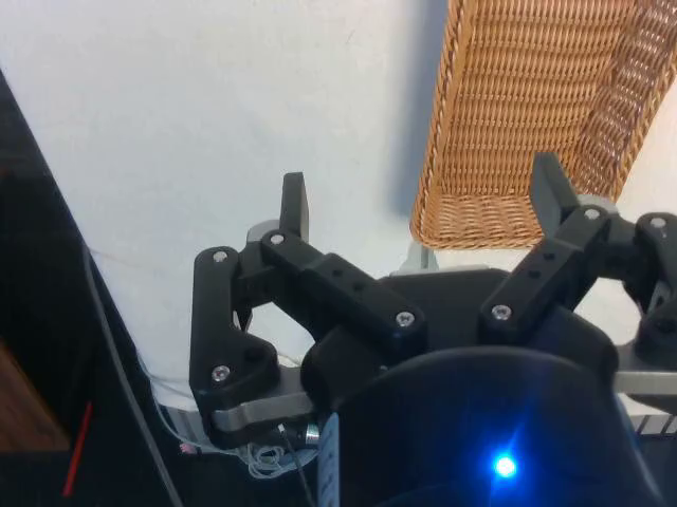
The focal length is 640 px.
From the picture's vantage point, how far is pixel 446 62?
497 millimetres

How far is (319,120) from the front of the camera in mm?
611

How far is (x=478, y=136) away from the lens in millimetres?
609

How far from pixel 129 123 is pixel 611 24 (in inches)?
17.15

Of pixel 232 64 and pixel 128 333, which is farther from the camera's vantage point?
pixel 128 333

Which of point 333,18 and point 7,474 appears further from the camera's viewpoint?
point 7,474

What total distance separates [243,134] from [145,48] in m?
0.115

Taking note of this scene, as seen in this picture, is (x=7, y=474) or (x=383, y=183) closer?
(x=383, y=183)

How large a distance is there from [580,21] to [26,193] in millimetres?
1123

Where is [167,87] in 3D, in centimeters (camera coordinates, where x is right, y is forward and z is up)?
(-15.7, 58.7, 16.2)

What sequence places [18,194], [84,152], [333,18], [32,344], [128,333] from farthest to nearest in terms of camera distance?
[32,344] → [18,194] → [128,333] → [84,152] → [333,18]

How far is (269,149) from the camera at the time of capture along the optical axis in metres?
0.635

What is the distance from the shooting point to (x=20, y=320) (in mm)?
1454

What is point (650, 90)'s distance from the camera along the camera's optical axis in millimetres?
530

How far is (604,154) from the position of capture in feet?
1.946

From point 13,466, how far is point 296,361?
2.715 ft

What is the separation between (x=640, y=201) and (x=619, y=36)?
20.3cm

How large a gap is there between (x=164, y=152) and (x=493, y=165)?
0.325m

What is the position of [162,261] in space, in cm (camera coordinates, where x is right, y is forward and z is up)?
(-20.8, 75.1, 0.4)

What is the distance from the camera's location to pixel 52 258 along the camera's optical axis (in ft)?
4.625

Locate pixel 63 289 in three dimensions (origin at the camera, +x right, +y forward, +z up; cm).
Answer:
(-63.2, 148.2, -5.7)

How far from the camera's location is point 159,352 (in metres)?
0.878

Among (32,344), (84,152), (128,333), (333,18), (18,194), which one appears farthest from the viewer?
(32,344)
